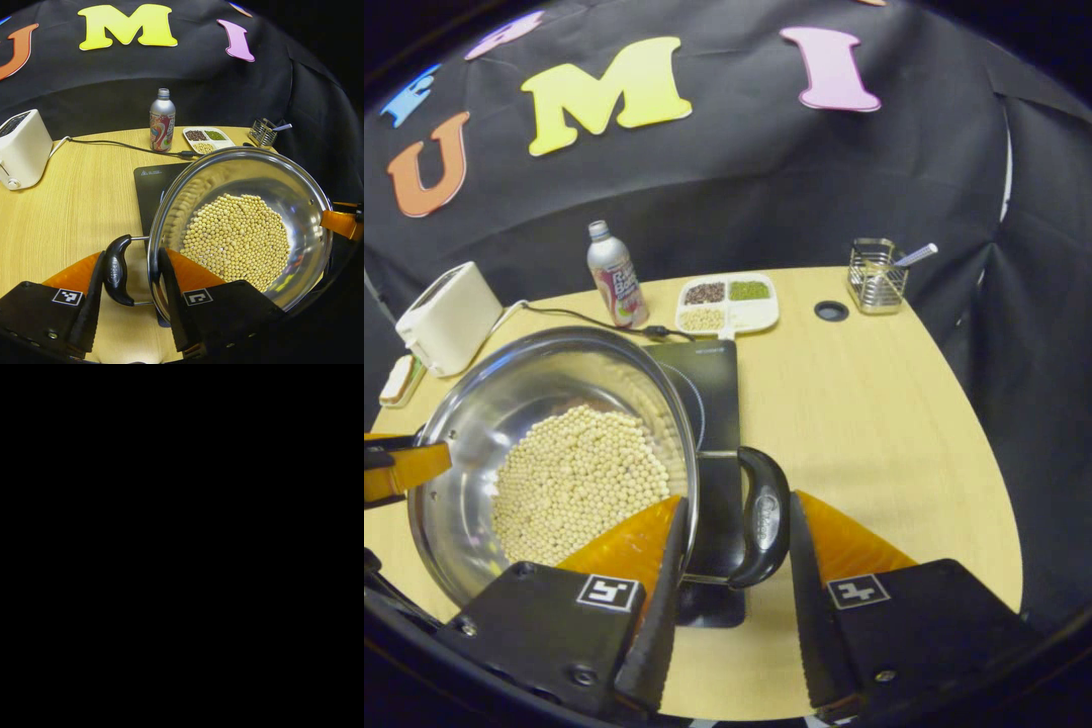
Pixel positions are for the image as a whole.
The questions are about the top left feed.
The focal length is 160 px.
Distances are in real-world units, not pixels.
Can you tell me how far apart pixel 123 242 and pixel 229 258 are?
133 millimetres

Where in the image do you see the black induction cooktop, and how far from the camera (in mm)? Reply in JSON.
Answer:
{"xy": [152, 184], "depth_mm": 287}

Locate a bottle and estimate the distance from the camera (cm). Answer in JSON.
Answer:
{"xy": [161, 121], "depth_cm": 34.7}

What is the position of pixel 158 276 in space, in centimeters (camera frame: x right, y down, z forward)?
(-1.4, 8.5, 10.7)

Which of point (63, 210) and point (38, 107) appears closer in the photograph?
point (63, 210)

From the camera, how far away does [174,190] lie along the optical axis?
15.7 centimetres

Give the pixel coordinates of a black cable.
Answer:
(120,143)

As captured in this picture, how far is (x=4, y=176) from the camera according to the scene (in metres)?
0.20

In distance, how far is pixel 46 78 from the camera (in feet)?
0.90

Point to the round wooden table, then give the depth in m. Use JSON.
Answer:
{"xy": [58, 212], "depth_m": 0.256}

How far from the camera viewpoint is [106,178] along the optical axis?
0.34m

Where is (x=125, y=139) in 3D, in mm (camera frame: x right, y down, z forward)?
(-163, -148, 448)

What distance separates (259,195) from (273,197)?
0.091 feet

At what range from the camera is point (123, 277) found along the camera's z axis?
0.334 ft

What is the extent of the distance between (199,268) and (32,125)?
47.7 cm

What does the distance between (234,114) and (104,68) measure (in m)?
0.57

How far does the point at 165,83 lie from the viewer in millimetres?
483

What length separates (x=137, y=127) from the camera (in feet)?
1.91

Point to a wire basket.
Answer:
(263,132)

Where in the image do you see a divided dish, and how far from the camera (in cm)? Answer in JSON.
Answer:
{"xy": [208, 140], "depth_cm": 46.5}

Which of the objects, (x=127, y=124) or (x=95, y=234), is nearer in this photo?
(x=95, y=234)

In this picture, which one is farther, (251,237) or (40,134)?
(40,134)

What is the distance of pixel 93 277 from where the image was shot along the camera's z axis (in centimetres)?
7.9
